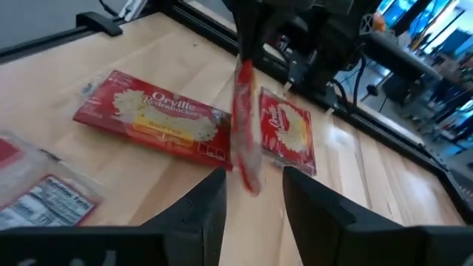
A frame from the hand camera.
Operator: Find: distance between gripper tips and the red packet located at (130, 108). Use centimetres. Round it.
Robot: 19
